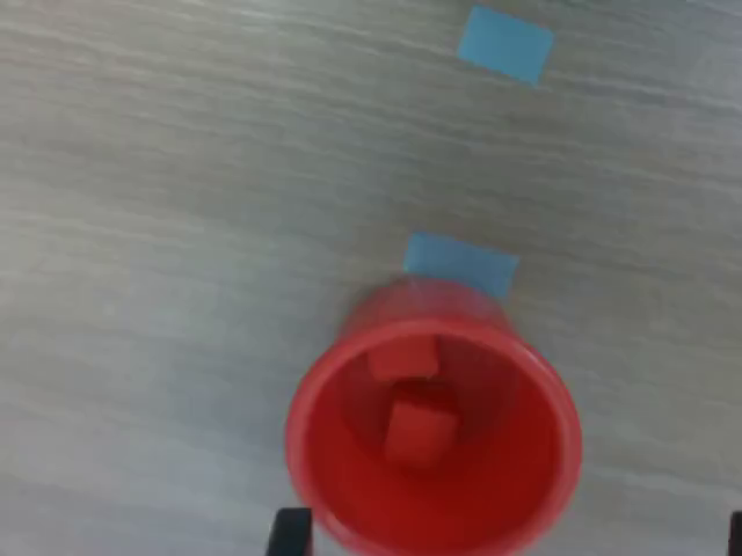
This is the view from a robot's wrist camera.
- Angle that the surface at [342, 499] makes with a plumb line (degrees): 2
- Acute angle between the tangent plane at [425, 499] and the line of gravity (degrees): 2
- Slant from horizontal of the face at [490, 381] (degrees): 19
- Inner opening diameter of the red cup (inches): 3
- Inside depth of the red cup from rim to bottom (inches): 3
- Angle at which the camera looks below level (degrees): 72
